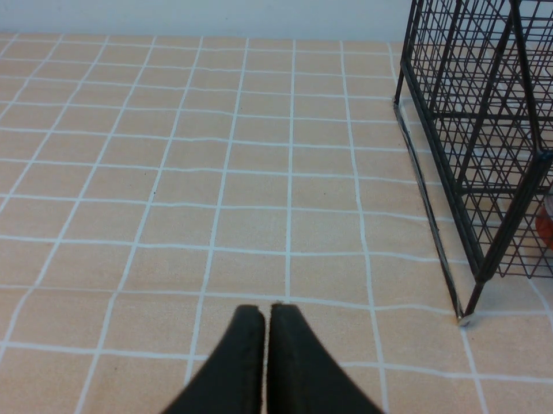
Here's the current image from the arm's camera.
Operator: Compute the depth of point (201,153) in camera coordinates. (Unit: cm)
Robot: 40.8 centimetres.
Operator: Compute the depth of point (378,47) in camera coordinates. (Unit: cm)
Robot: 56.6 centimetres.
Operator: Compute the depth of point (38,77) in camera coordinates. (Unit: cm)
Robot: 48.1 centimetres.
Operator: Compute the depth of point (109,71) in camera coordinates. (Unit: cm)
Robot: 49.7 centimetres.
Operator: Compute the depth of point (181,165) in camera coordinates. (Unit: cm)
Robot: 39.5 centimetres.
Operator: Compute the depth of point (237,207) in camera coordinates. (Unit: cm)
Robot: 36.2 centimetres.
